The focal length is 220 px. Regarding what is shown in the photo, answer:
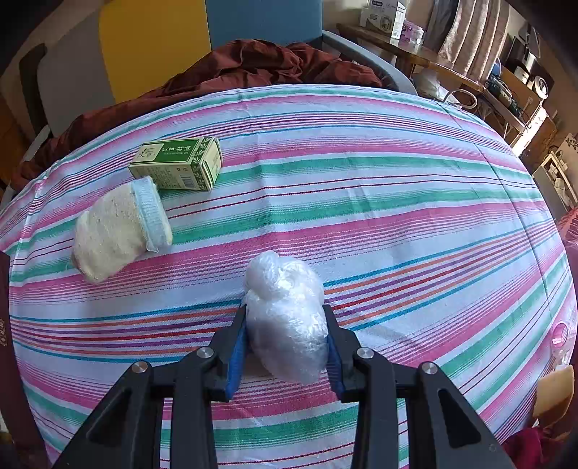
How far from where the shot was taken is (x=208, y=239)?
142mm

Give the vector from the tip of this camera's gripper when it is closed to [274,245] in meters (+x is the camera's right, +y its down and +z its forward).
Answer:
(-0.008, -0.040, 0.011)

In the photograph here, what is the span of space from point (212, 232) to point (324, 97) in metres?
0.21

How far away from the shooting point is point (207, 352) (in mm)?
75

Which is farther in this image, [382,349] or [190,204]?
[190,204]

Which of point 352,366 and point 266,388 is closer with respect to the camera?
point 352,366

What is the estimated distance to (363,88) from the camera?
0.25 m

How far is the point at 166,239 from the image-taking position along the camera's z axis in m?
0.12

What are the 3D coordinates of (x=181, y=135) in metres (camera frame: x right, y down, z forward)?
(-0.107, -0.120, 0.189)

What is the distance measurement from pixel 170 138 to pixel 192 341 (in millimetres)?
197

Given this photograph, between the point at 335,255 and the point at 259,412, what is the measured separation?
10.6 centimetres

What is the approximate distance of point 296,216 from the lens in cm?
15.0

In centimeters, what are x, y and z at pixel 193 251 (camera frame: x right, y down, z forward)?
(-6.0, 0.1, 13.8)

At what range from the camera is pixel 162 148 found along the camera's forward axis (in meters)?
0.14

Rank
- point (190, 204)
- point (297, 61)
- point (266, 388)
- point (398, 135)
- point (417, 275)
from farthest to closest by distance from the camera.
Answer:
1. point (297, 61)
2. point (398, 135)
3. point (190, 204)
4. point (417, 275)
5. point (266, 388)

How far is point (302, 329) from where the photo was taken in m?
0.09

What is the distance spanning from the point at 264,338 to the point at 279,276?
0.03 metres

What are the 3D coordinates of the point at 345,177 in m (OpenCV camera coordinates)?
(0.049, -0.059, 0.167)

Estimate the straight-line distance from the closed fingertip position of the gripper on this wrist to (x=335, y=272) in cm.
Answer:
3.9

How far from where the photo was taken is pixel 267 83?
0.33 meters

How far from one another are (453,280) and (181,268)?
197mm

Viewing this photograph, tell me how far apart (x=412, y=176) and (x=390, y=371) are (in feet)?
0.57

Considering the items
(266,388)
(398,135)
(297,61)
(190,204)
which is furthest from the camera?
(297,61)

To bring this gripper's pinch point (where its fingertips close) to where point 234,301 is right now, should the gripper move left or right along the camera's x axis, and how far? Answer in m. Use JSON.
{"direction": "left", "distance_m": 0.030}

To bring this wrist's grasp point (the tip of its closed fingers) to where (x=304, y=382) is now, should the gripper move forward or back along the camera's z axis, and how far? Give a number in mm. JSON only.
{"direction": "back", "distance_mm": 33}

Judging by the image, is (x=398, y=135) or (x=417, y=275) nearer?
(x=417, y=275)

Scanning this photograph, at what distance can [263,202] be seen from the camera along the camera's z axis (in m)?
0.15
